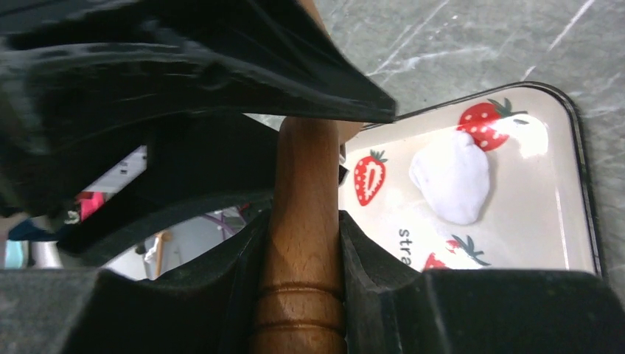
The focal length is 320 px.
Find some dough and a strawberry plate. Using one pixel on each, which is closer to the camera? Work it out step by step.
Dough: at (448, 172), depth ≈ 30.8 cm
Strawberry plate: at (530, 230), depth ≈ 26.4 cm
Compare the depths: 26.4 < 30.8
Closer to the camera: strawberry plate
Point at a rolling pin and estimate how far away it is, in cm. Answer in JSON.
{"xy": [300, 315], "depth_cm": 8.9}
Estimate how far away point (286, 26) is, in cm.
11.7
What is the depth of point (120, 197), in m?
0.12
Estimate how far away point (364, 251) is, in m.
0.09
